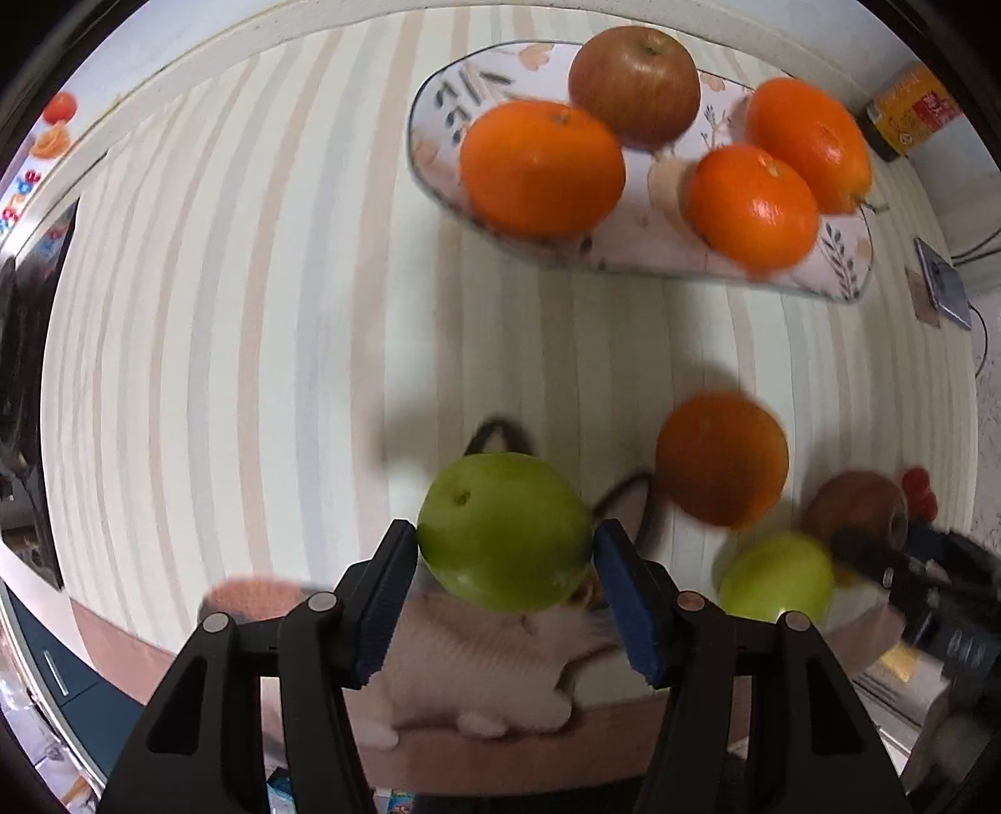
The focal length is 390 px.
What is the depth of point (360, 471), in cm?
15.6
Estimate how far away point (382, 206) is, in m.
0.158
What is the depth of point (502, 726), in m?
0.155
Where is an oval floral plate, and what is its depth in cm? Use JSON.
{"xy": [644, 235], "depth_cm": 15.1}
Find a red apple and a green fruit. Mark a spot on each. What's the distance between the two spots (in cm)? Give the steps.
Red apple: pixel (644, 108), depth ≈ 11.5 cm
Green fruit: pixel (502, 526), depth ≈ 9.9 cm
Gap across the image ≈ 17.4 cm
Depth gap = 11.5 − 9.9 = 1.6 cm
Straight-line distance = √(gap across the image² + depth gap²) = √(17.4² + 1.6²) = 17.5 cm
